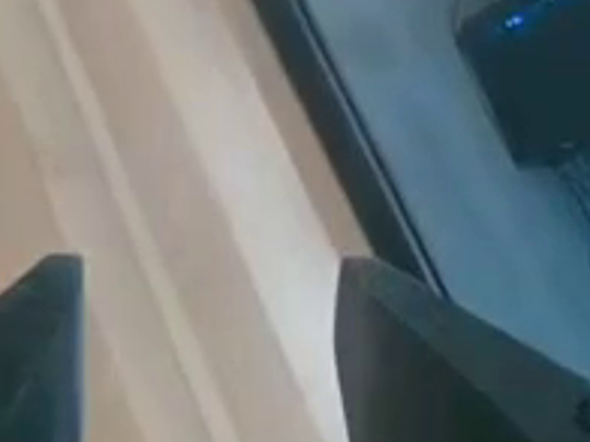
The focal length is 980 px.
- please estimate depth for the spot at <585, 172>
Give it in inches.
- Around 130.7 inches.
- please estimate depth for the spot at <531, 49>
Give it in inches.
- Around 122.5 inches.
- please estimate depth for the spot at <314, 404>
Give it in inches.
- Around 16.7 inches.
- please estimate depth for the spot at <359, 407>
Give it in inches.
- Around 4.0 inches.
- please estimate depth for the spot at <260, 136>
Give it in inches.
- Around 19.0 inches.
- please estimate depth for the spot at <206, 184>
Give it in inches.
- Around 17.1 inches.
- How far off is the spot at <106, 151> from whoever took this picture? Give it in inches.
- Around 15.6 inches.
